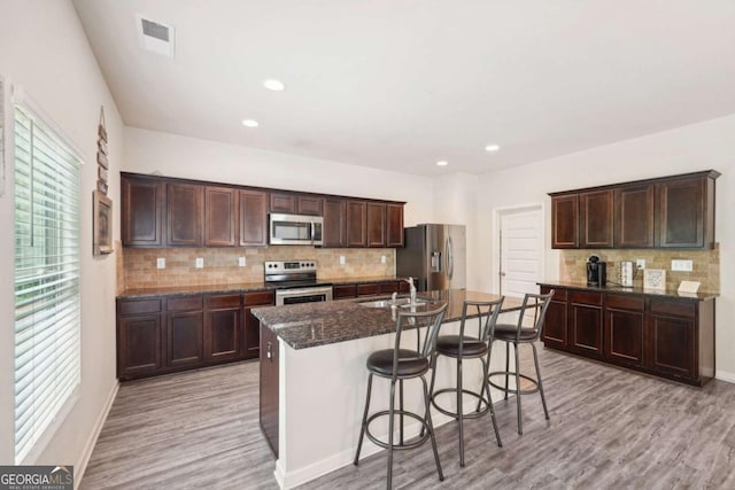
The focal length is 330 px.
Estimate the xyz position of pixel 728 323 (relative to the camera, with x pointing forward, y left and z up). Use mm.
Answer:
(3506, -3828, -828)

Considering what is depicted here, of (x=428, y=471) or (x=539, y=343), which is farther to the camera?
(x=539, y=343)

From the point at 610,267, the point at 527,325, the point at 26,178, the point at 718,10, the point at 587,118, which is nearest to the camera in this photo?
the point at 26,178

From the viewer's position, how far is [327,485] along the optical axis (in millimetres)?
1944

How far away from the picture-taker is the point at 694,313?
3271mm

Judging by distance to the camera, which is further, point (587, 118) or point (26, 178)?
point (587, 118)

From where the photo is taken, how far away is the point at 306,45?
7.43 ft

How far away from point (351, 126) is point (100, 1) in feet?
7.59

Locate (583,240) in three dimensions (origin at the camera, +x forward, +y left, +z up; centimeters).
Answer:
(438, -287, 6)

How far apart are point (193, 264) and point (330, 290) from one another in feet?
5.85

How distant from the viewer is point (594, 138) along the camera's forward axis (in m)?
4.12

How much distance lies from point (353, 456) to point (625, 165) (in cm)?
467

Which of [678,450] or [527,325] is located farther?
[527,325]

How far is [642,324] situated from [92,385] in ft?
16.8

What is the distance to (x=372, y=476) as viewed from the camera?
2016mm

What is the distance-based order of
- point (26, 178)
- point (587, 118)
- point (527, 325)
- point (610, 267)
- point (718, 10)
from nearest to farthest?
point (26, 178) → point (718, 10) → point (587, 118) → point (610, 267) → point (527, 325)

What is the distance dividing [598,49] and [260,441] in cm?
366

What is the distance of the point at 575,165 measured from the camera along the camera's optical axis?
4758 millimetres

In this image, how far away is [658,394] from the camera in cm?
316

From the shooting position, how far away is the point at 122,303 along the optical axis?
329cm

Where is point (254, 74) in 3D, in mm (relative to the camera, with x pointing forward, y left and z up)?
(2635, 901, 1363)

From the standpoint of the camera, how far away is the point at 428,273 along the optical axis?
17.6ft

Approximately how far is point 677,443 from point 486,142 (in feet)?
11.3
